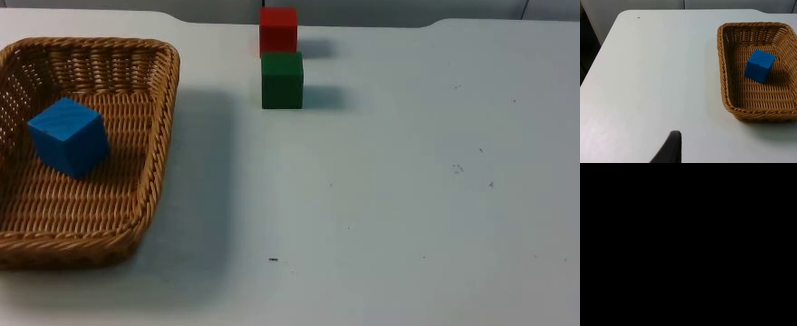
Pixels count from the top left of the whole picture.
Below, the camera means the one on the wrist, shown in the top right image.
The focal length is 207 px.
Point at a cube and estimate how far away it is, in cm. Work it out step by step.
Location: (759, 66)
Edges: (753, 79), (764, 51)
Size in the image = √((764 - 753)² + (79 - 51)²) = 30 px
Physical size ≈ 7.1 cm
Depth = focal length × physical size / size in the image = 207 × 7.1 / 30 = 49.0 cm
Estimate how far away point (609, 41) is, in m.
0.669
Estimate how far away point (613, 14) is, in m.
0.898
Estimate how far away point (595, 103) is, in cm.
50.7
